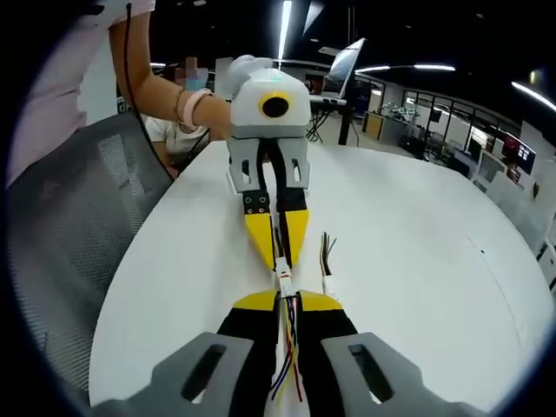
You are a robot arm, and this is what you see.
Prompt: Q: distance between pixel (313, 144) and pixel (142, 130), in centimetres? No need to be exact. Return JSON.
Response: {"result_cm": 48}

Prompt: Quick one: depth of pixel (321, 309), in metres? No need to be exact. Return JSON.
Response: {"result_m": 0.08}

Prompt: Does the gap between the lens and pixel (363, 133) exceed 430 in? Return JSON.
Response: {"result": false}

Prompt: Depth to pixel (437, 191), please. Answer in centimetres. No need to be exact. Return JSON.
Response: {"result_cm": 38}

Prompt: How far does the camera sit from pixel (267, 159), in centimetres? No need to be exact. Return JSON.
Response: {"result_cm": 21}

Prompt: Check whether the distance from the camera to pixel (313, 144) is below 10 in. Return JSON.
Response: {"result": false}

